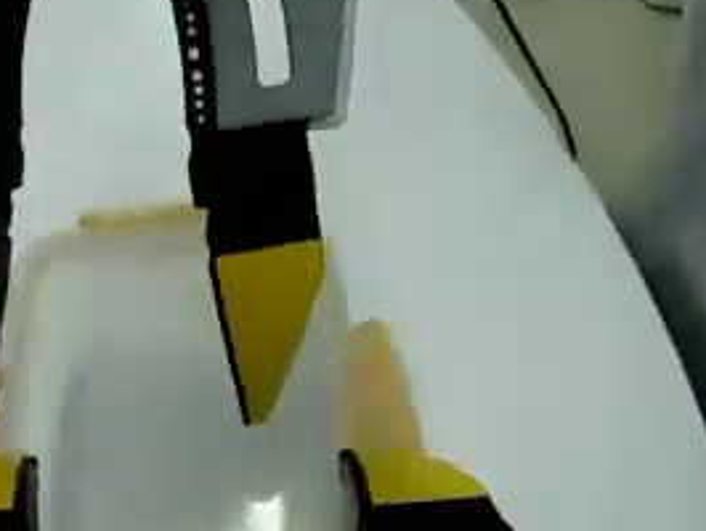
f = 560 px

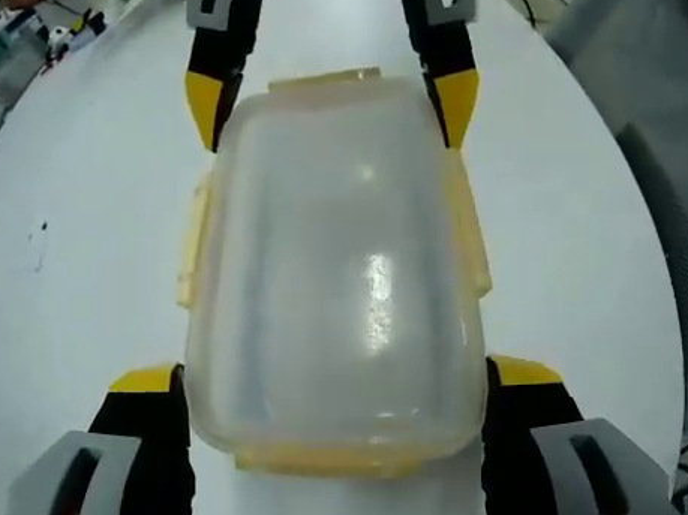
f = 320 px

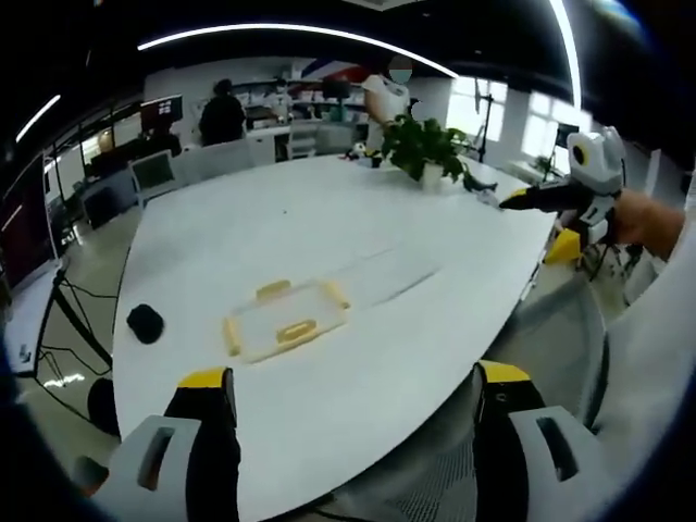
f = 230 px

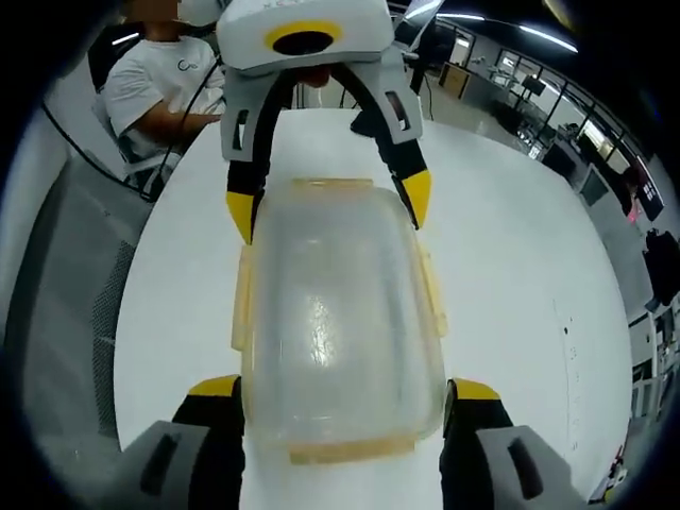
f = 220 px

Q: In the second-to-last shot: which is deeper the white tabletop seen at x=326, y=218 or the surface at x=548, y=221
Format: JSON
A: {"value": "surface at x=548, y=221"}
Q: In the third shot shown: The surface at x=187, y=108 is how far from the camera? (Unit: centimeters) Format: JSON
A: {"value_cm": 273.7}
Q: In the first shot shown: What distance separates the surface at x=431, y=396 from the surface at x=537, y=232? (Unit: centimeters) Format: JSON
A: {"value_cm": 10.8}
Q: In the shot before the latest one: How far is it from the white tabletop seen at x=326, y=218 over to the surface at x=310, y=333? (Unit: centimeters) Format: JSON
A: {"value_cm": 37.3}
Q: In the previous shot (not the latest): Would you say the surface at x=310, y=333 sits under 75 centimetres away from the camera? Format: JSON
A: {"value": true}
